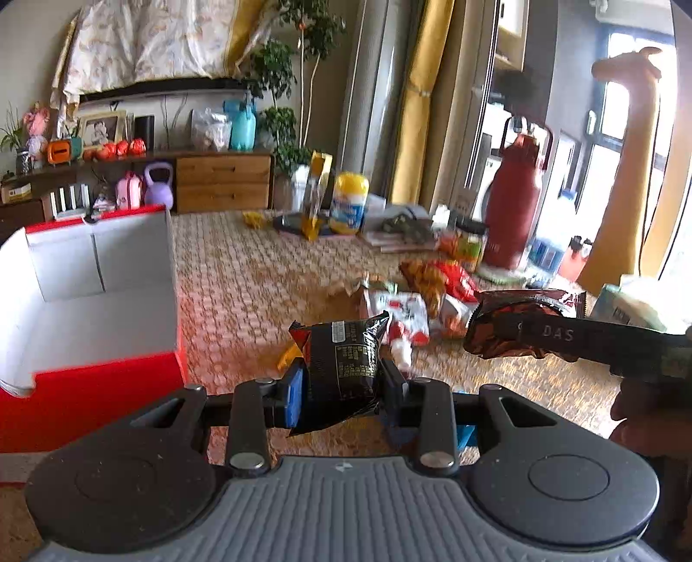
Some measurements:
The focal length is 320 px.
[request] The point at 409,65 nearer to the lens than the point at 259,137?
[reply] yes
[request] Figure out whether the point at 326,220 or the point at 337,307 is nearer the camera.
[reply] the point at 337,307
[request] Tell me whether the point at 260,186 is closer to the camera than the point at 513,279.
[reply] no
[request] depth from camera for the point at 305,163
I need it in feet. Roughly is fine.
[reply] 5 ft
